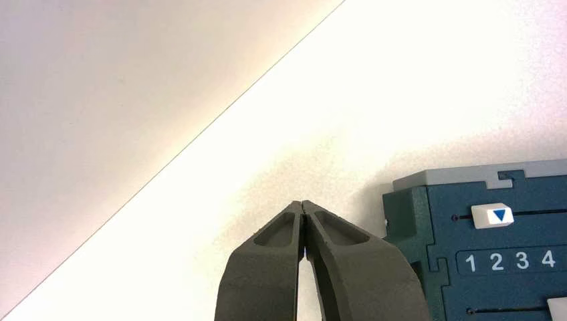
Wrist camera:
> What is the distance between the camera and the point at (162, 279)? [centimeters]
The camera is 28.8 centimeters from the point at (162, 279).
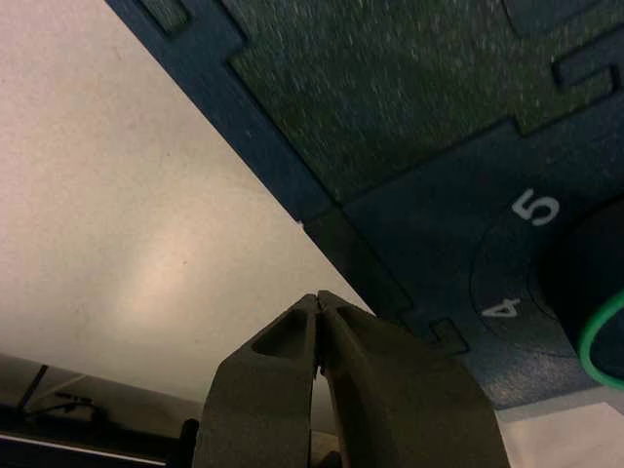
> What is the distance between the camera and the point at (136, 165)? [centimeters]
The camera is 18.6 centimeters from the point at (136, 165).
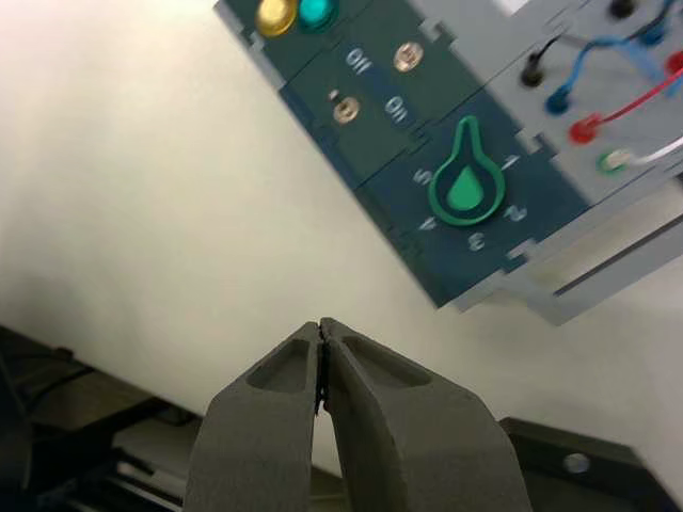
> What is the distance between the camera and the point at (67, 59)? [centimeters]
The camera is 52.1 centimeters from the point at (67, 59).
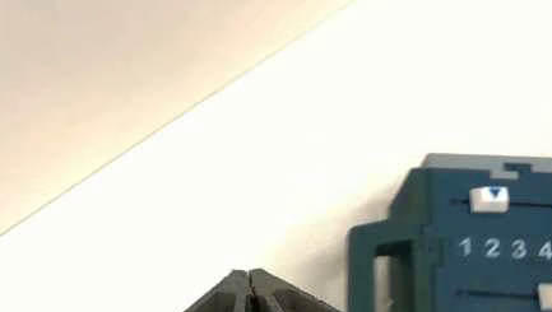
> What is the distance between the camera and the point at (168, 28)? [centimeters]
The camera is 39.8 centimeters from the point at (168, 28).
